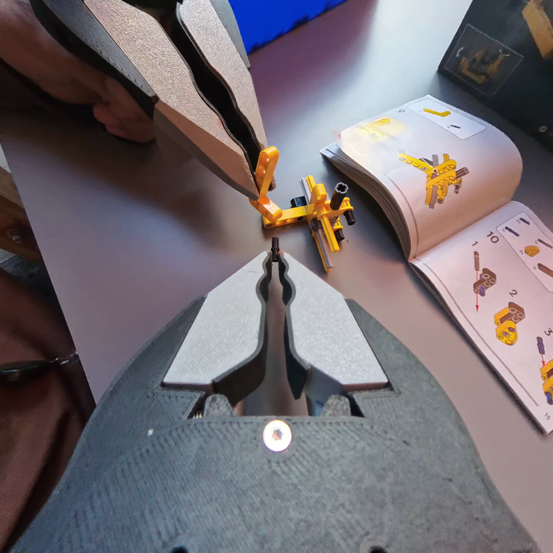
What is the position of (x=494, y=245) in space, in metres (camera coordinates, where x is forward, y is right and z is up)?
(0.164, 0.154, 0.022)

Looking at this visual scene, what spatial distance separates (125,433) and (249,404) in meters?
0.096

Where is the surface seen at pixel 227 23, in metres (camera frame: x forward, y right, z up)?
(0.128, -0.027, 0.139)

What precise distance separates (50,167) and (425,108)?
309 millimetres

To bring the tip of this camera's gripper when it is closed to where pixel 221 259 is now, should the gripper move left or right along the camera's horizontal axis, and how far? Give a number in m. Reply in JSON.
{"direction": "left", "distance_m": 0.040}

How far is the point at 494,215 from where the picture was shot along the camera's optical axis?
0.172m

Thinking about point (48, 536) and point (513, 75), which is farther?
point (513, 75)

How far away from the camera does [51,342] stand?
21.0 cm

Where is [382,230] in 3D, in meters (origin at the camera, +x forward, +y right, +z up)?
(0.174, 0.080, 0.034)

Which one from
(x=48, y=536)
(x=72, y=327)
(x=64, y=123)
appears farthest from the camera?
(x=64, y=123)

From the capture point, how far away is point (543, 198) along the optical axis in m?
0.181

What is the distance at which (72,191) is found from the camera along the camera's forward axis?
18.6 centimetres

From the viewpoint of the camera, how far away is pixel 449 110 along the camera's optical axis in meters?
0.178

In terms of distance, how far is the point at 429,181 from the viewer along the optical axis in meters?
0.151

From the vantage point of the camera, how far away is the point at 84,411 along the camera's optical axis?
0.662 ft

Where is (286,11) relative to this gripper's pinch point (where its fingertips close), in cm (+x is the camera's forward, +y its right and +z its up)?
(7.5, 1.0, 24.6)

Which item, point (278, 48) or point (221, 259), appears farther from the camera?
point (278, 48)

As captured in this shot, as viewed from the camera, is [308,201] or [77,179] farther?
[77,179]

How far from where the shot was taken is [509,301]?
6.05 inches

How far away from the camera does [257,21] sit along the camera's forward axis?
21.7 cm

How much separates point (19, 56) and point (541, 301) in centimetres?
36.3

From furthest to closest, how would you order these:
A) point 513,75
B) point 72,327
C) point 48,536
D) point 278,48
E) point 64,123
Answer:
1. point 278,48
2. point 64,123
3. point 513,75
4. point 72,327
5. point 48,536

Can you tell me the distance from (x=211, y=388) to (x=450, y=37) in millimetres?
387

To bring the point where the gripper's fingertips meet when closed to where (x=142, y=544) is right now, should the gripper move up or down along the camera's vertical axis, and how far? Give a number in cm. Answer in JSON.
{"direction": "down", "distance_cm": 5.6}

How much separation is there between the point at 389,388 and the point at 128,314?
160 mm

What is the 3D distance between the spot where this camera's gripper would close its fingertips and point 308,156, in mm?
101

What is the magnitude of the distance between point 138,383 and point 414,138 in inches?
8.36
